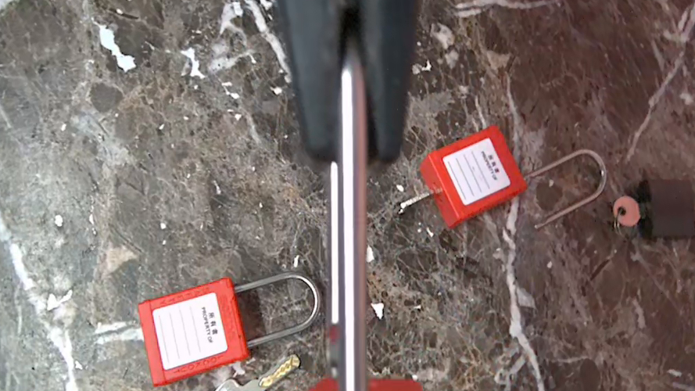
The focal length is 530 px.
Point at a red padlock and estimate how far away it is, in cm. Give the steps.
Position in the image: (191, 322)
Edge pixels: (219, 280), (242, 360)
Size in pixels = sqrt((242 - 219)^2 + (360 - 280)^2) = 83 px
Actual size: about 3.8 cm
Distance from the camera = focal length * actual size / size in pixels = 530 * 3.8 / 83 = 24.3 cm
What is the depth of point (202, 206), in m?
0.29
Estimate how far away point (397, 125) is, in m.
0.07
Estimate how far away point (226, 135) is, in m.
0.30
